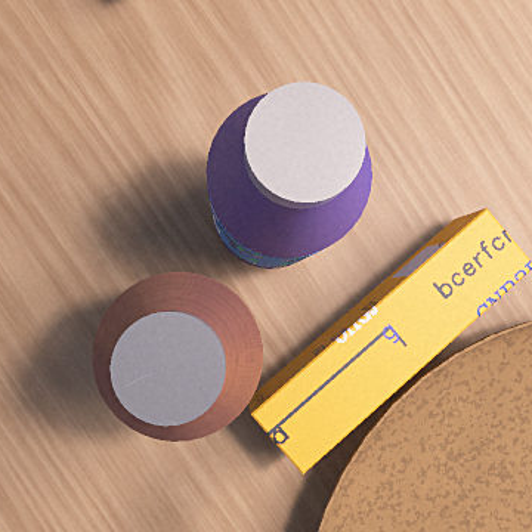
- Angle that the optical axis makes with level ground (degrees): 86
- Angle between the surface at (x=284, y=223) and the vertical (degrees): 23
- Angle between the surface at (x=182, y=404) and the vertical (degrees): 90
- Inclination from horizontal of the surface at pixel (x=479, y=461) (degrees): 0
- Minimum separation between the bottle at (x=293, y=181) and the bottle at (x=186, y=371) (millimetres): 14
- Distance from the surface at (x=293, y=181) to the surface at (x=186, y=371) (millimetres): 58
